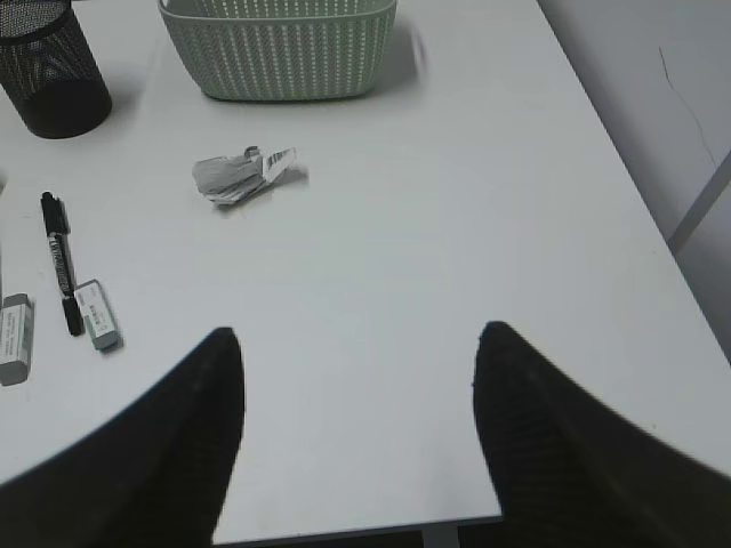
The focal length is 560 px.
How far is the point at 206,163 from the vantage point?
423mm

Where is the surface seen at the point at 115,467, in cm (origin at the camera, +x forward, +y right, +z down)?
(7.0, -3.1, 2.6)

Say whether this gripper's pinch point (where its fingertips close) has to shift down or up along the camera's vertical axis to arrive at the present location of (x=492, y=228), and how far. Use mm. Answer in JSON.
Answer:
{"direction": "up", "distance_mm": 44}

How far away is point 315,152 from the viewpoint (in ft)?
1.53

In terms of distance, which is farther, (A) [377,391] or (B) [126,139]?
(B) [126,139]

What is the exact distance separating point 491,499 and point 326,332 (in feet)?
0.45

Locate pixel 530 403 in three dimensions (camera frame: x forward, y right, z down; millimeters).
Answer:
(89, 26, 24)

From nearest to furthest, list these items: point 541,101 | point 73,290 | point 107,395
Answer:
point 107,395 < point 73,290 < point 541,101

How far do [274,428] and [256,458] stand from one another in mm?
19

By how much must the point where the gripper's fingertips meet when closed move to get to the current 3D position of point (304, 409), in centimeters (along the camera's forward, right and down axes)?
(21.2, -3.6, 6.7)

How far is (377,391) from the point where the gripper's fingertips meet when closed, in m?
0.23

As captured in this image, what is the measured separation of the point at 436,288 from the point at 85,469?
1.072 ft

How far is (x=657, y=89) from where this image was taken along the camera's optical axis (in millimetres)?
466

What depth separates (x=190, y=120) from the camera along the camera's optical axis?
487mm

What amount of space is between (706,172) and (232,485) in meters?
0.39

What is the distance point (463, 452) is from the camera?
31.9 centimetres

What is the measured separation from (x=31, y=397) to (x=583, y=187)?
0.41 metres

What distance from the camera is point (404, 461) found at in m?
0.32

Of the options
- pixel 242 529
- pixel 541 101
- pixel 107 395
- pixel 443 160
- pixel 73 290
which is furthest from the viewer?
pixel 541 101

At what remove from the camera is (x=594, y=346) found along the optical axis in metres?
0.36

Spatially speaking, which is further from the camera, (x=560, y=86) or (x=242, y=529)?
(x=560, y=86)

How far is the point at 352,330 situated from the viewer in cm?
36.6

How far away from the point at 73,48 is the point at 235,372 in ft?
1.38

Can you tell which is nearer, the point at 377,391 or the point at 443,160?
the point at 377,391

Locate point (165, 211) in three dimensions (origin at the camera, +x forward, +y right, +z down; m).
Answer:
(0.425, -0.153, -0.032)

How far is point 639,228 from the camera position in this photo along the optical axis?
1.379ft

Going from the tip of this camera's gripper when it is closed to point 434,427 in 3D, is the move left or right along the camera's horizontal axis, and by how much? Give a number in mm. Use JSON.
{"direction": "right", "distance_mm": 41}
